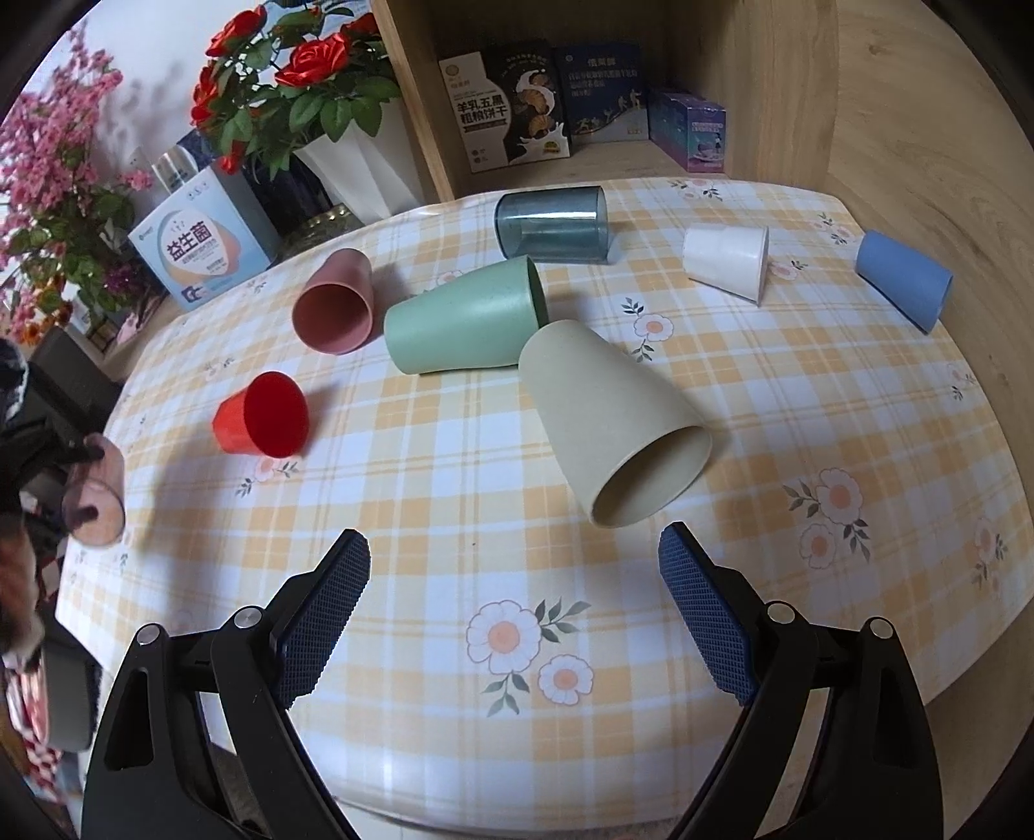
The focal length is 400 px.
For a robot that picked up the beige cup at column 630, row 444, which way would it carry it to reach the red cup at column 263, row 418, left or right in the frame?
left
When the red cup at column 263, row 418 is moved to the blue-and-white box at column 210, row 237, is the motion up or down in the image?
up
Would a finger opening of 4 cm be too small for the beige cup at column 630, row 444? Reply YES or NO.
YES
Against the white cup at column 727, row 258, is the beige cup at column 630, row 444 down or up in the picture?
down
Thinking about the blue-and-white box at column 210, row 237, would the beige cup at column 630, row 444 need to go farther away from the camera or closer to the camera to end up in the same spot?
farther
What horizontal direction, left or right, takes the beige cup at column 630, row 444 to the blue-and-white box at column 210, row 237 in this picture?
left
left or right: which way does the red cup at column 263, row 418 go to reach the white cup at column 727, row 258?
right
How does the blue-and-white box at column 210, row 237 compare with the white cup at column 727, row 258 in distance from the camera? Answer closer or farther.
farther
